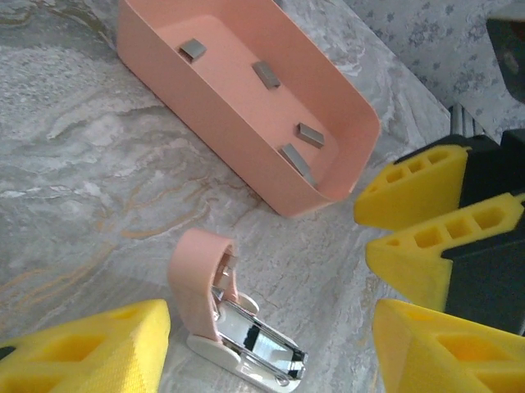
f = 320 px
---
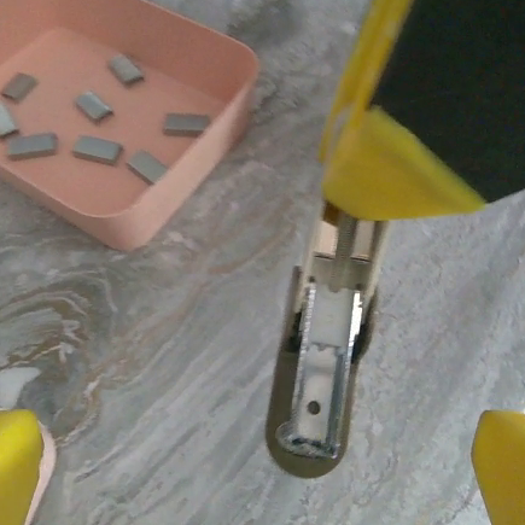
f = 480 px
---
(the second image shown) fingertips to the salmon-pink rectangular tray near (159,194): left: 45 mm, up: 4 mm and forward: 144 mm
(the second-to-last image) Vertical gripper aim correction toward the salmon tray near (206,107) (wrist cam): up
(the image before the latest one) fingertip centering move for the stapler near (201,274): left: 22 mm and up: 7 mm
